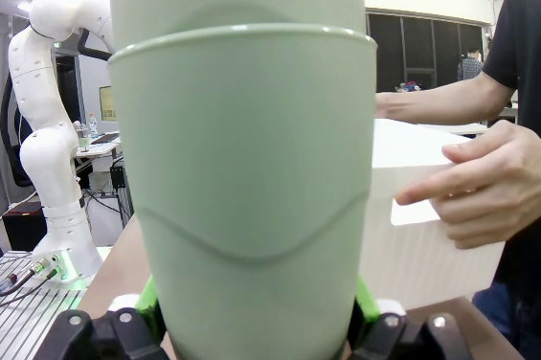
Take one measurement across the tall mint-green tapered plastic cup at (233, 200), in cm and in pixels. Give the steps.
True size ≈ 5.8 cm
Opposite edges: (133, 200), (365, 200)
Size in the image = 365 − 133 = 232 px
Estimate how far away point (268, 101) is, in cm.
6.5
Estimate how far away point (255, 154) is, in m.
0.069
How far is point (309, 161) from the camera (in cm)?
7.1
